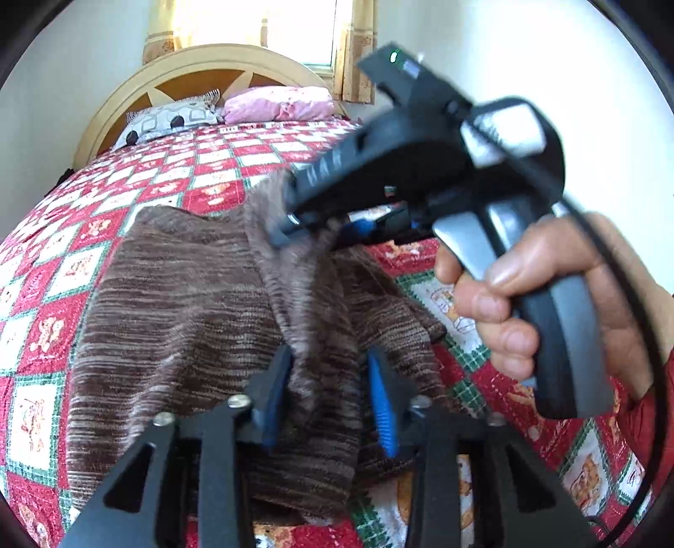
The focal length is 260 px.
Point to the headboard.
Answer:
[190, 72]

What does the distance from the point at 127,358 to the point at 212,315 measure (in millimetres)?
53

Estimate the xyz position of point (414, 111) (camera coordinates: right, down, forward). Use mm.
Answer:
(28, -58, 67)

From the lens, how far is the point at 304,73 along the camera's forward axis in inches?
47.46

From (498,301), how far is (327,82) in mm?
1854

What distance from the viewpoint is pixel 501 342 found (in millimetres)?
82

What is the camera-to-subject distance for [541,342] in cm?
7.2

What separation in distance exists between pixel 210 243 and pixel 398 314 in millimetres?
149

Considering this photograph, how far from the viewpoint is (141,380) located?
90mm

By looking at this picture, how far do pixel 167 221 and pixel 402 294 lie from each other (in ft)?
0.677

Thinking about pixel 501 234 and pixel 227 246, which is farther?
pixel 227 246

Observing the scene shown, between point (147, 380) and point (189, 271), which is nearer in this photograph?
point (147, 380)

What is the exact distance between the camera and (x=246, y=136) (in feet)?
2.250

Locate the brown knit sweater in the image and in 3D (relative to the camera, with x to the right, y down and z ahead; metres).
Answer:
(177, 304), at (-0.089, 0.010, 0.132)

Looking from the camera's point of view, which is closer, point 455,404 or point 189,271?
point 455,404

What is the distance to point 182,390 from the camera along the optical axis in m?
0.088

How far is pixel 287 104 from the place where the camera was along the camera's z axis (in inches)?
40.03

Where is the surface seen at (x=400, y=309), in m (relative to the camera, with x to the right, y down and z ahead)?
(0.042, 0.013, 0.149)

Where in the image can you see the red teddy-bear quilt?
[51, 270]

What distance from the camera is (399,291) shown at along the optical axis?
17.8 centimetres
